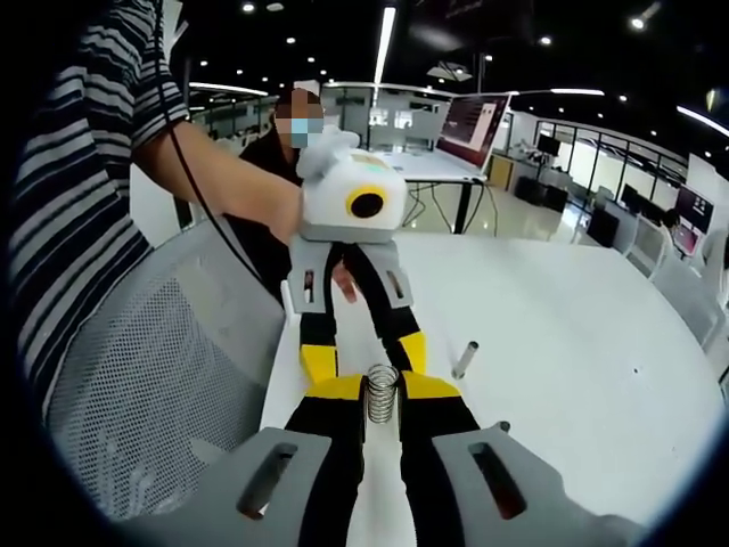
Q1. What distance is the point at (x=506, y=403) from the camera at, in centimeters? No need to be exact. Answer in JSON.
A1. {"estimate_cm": 22}

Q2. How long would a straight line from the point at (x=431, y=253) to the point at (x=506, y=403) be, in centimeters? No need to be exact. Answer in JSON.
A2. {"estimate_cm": 34}

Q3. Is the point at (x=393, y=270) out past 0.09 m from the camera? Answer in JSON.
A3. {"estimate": true}

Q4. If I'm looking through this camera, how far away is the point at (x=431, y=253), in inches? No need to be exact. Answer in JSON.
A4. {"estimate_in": 20}

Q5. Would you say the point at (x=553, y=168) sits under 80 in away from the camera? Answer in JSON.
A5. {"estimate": false}

